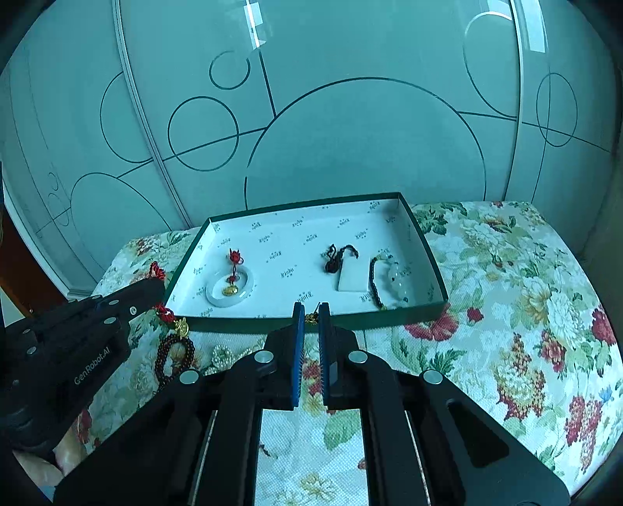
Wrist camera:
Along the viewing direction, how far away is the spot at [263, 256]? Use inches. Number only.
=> 13.5
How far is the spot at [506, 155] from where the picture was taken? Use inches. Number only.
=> 13.1
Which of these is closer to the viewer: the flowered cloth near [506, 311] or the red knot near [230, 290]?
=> flowered cloth
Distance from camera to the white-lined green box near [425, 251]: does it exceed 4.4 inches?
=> yep
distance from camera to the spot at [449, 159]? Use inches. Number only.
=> 14.2
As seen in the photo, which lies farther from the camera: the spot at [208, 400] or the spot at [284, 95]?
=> spot at [284, 95]
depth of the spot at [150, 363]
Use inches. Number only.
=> 9.0
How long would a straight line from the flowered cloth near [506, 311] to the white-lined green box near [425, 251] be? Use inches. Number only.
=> 5.1
